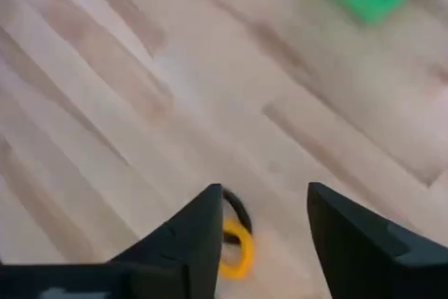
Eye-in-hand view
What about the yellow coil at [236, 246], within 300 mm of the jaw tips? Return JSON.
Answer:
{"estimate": true}
